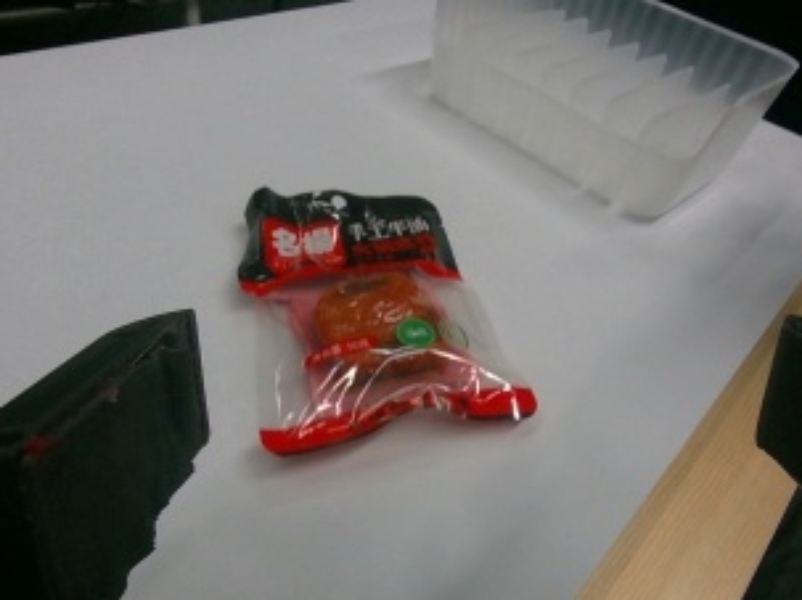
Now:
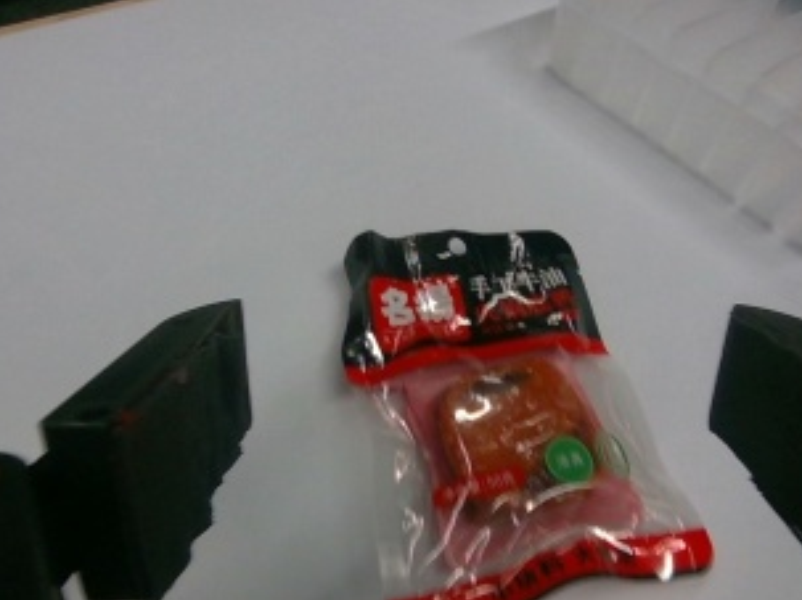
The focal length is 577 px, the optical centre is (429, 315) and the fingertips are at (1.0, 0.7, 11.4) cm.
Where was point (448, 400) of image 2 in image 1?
[323, 301]
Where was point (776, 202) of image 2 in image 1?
[611, 182]
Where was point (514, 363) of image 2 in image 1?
[378, 277]
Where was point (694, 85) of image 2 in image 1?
[535, 93]
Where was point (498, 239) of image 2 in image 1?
[375, 200]
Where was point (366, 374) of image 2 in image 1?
[258, 287]
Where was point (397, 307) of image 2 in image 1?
[286, 243]
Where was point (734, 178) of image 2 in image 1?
[575, 165]
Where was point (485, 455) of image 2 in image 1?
[347, 330]
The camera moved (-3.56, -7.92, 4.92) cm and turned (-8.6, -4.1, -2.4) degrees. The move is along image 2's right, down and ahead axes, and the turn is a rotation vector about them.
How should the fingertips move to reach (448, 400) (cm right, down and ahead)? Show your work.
Same point in image 1: (323, 301)
Lens distortion: small
With the camera's turn undone = (323, 301) rotated by (8.6, 4.1, 2.4) degrees = (366, 210)
Disparity in y = 210 − 400 = -190 px
Pixels from centre = 210 − 315 = -105 px
Depth = (focal length × move down − pixels from centre × move ahead) ÷ disparity = (577 × (-7.92) − (-105) × 4.92) ÷ (-190) = (-4569.84 − (-516.6)) ÷ (-190) = -4053.24 ÷ (-190) = 21.3 cm
Right of the camera = (x − centre x) × depth ÷ focal length = (448 − 429) × 21.3 ÷ 577 = 0.7 cm
Down from the camera = (y − centre y) × depth ÷ focal length = (400 − 315) × 21.3 ÷ 577 = 3.1 cm
Offset = (right, down, depth) − fingertips = (0.7, 3.1, 21.3) − (1.0, 0.7, 11.4) = (-0.3, 2.4, 9.9) cm
If I closed now, would that point be between the fingertips? no
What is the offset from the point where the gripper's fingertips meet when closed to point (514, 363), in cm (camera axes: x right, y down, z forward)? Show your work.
Same point in image 1: (378, 277)
Lens distortion: small
With the camera's turn undone = (378, 277) rotated by (8.6, 4.1, 2.4) degrees = (422, 187)
Disparity in y = 187 − 363 = -176 px
Pixels from centre = 187 − 315 = -128 px
Depth = (focal length × move down − pixels from centre × move ahead) ÷ disparity = (577 × (-7.92) − (-128) × 4.92) ÷ (-176) = (-4569.84 − (-629.76)) ÷ (-176) = -3940.08 ÷ (-176) = 22.4 cm
Right of the camera = (x − centre x) × depth ÷ focal length = (514 − 429) × 22.4 ÷ 577 = 3.3 cm
Down from the camera = (y − centre y) × depth ÷ focal length = (363 − 315) × 22.4 ÷ 577 = 1.9 cm
Offset = (right, down, depth) − fingertips = (3.3, 1.9, 22.4) − (1.0, 0.7, 11.4) = (2.3, 1.2, 11.0) cm
If I closed now, would that point be between the fingertips? no
